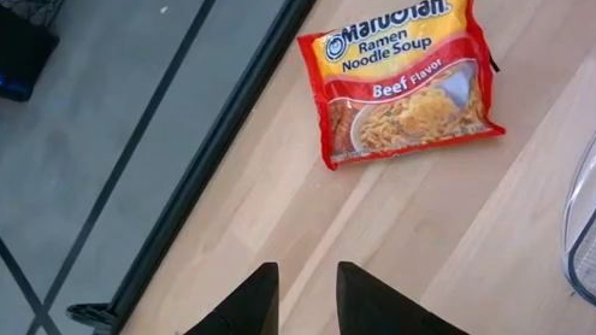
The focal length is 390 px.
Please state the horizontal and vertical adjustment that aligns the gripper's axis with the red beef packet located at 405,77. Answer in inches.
Move the gripper 3.6 in to the right and 1.9 in up.
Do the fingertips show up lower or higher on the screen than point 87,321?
The fingertips are higher in the shot.
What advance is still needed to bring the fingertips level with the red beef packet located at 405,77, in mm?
It's 213 mm.
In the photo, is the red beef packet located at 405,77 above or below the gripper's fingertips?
In the photo, the red beef packet located at 405,77 is above the gripper's fingertips.
